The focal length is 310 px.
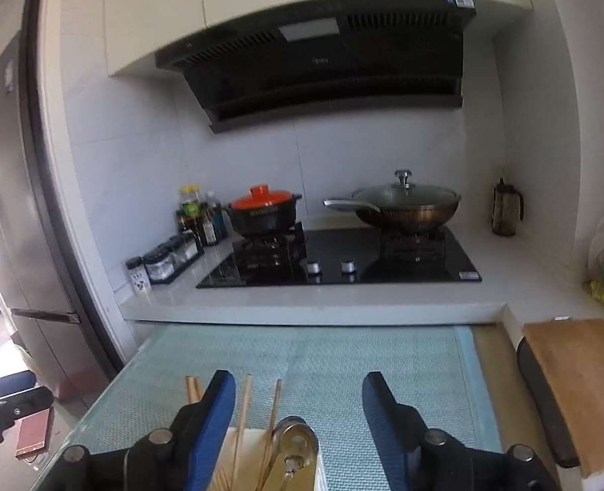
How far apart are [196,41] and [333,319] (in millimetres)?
821

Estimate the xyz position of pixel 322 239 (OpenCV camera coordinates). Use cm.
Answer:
(7.0, -2.1, 103.6)

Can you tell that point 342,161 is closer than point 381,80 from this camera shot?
No

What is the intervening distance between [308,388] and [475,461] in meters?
0.479

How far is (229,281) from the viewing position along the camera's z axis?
819 millimetres

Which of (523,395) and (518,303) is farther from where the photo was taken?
(518,303)

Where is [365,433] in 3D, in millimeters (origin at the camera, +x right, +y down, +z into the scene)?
(96, 274, 386)

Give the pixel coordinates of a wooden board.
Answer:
(597, 390)

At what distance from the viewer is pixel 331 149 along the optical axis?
3.554ft

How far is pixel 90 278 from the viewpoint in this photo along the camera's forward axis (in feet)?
2.318

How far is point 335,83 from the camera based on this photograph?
2.879ft

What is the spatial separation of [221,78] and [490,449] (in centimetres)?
114.4

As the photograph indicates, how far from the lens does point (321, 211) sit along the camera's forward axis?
1.177 metres

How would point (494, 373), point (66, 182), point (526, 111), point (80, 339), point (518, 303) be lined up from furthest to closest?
point (80, 339), point (526, 111), point (66, 182), point (518, 303), point (494, 373)

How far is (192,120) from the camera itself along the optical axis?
3.750 ft

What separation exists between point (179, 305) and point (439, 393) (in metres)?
0.635

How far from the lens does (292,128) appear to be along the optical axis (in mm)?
1086

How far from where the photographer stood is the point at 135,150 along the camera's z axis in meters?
0.913
